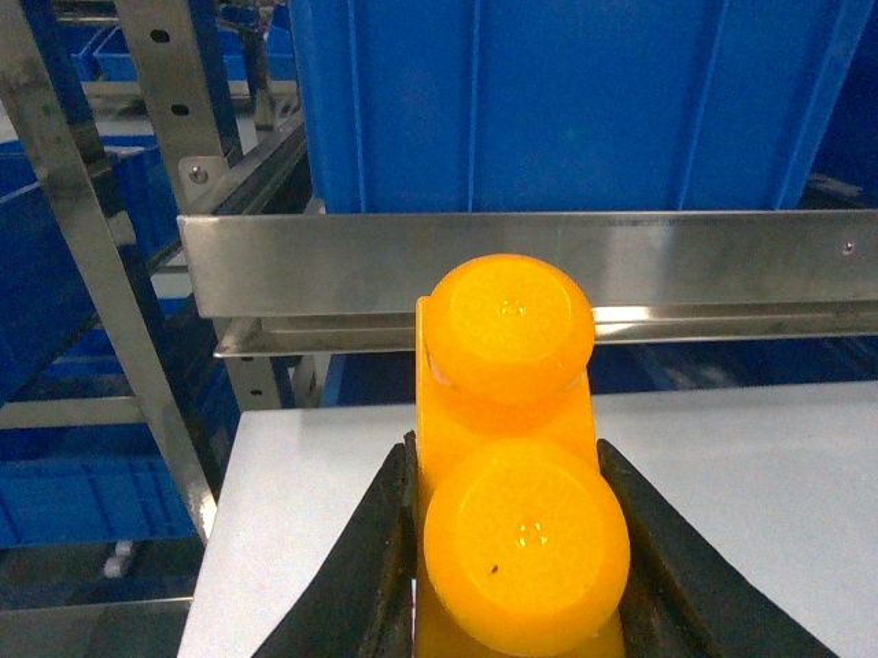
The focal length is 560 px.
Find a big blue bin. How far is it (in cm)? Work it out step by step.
Pixel: (578, 104)
Opposite edges: (303, 106), (833, 106)
Size in pixels = 833 - 303 = 530 px
Real size ≈ 31.6 cm
Distance from the camera = focal length · real size / size in pixels = 560 · 31.6 / 530 = 33.4 cm
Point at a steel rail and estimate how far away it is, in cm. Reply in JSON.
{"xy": [590, 254], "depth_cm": 35.5}
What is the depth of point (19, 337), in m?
0.542
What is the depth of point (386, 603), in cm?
7.0
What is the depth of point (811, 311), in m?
0.404
